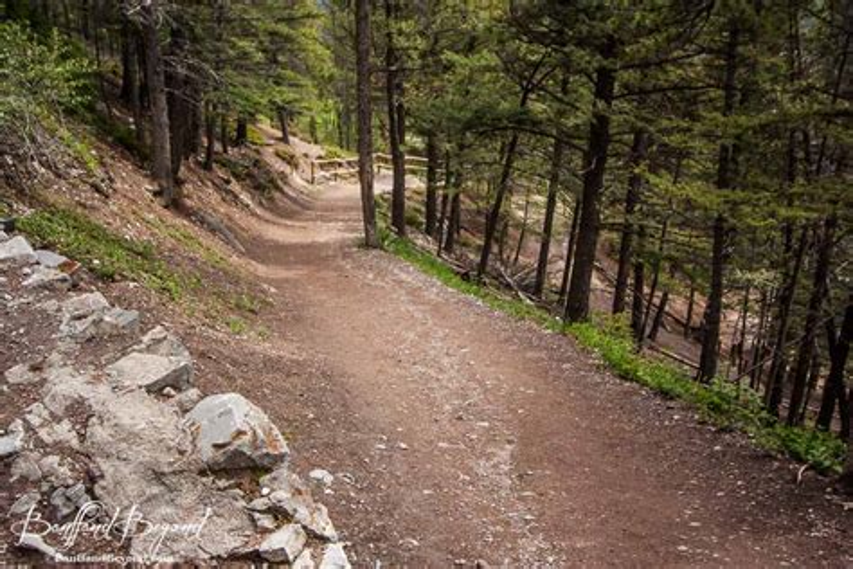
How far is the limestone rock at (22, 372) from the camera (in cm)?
510.5
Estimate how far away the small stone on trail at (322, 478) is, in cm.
598.0
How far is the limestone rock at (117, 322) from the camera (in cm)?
614.8
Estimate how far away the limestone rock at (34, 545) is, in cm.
360.9
